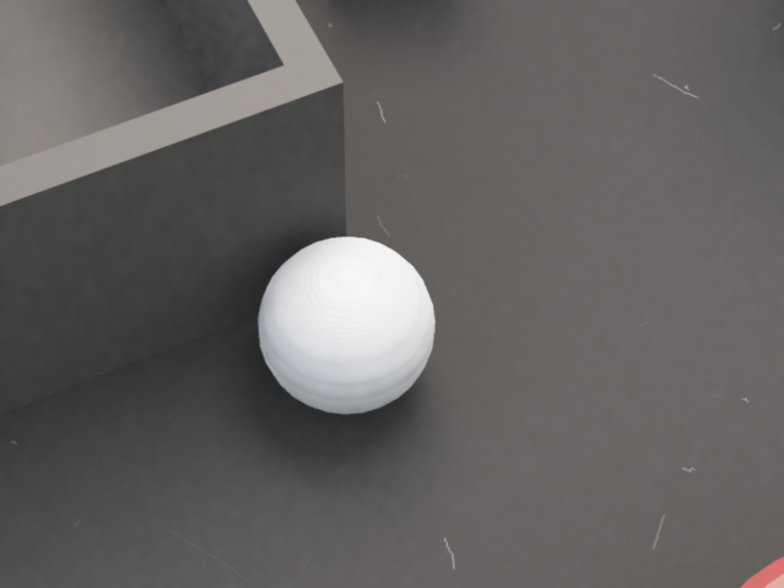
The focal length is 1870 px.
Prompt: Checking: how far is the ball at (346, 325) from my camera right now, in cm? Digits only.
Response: 40.2

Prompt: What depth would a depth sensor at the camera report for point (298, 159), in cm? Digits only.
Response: 40.5

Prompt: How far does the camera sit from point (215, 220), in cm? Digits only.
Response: 40.9

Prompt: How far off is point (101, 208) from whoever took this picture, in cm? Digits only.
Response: 38.7

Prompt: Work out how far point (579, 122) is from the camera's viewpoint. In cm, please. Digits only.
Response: 47.9

